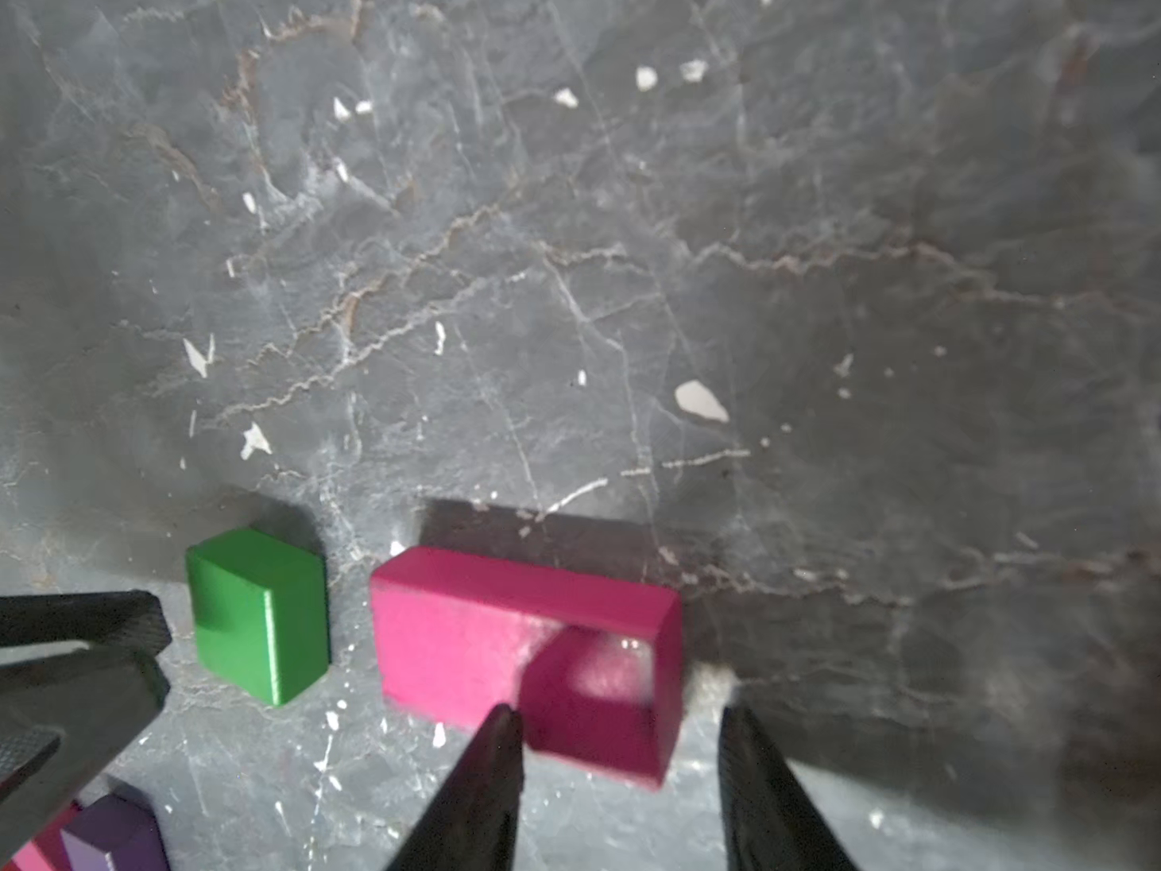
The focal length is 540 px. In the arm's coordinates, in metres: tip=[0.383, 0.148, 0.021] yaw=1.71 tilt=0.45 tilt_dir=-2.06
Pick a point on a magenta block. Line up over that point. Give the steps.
Magenta block: at (556, 643)
Spot straight below the gripper: (634, 728)
Offset right in the image ≈ -0.012 m
Offset up in the image ≈ 0.016 m
Image right, in the arm's axes = (cos(yaw), sin(yaw)) = (cos(1.71), sin(1.71)) = (-0.139, 0.990)
Image up, in the arm's axes = (-sin(yaw), cos(yaw)) = (-0.990, -0.139)
Move = offset right × image right + offset up × image up = -0.012 × (-0.139, 0.990) + 0.016 × (-0.990, -0.139) = (-0.014, -0.014) m
New position = tip + move = (0.383, 0.148) + (-0.014, -0.014) = (0.369, 0.134) m
Length of the move = √((-0.014)² + (-0.014)²) = 0.01980 m
Lined up before moving (within 0.02 m)? 0.01980 < 0.02, so yes
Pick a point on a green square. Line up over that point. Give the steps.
Green square: at (254, 579)
Spot straight below the gripper: (634, 728)
Offset right in the image ≈ -0.089 m
Offset up in the image ≈ 0.011 m
Image right, in the arm's axes = (cos(yaw), sin(yaw)) = (cos(1.71), sin(1.71)) = (-0.139, 0.990)
Image up, in the arm's axes = (-sin(yaw), cos(yaw)) = (-0.990, -0.139)
Move = offset right × image right + offset up × image up = -0.089 × (-0.139, 0.990) + 0.011 × (-0.990, -0.139) = (0.001, -0.090) m
New position = tip + move = (0.383, 0.148) + (0.001, -0.090) = (0.384, 0.058) m
Length of the move = √(0.001² + (-0.090)²) = 0.090 m
Lined up before moving (within 0.02 m)? 0.090 ≥ 0.02, so no
